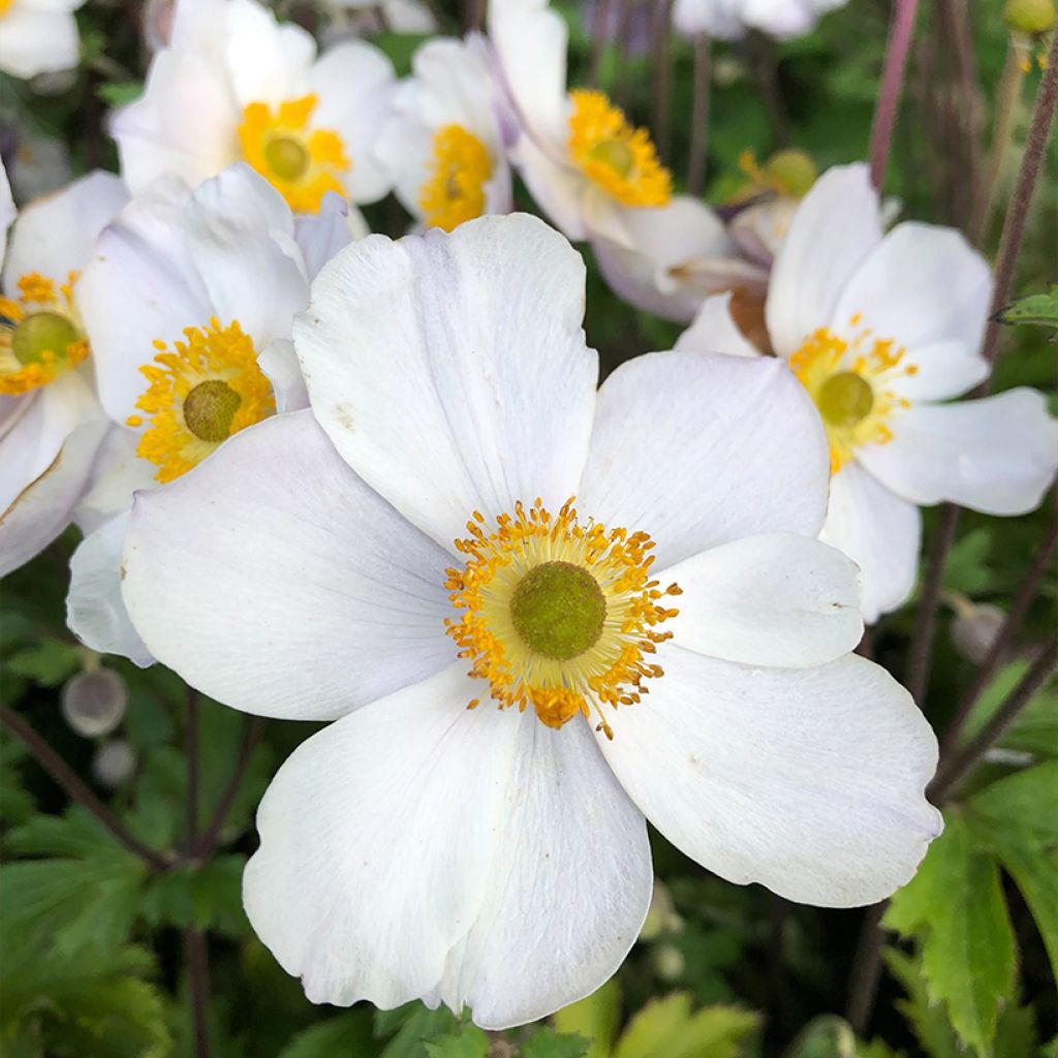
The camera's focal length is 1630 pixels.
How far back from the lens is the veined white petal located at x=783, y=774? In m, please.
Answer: 0.149
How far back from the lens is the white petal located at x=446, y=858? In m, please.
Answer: 0.147
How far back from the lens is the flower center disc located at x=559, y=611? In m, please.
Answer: 0.150
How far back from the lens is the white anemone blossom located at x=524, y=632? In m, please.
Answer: 0.153
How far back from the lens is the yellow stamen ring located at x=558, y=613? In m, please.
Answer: 0.150
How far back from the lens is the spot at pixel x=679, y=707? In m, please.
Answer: 0.154
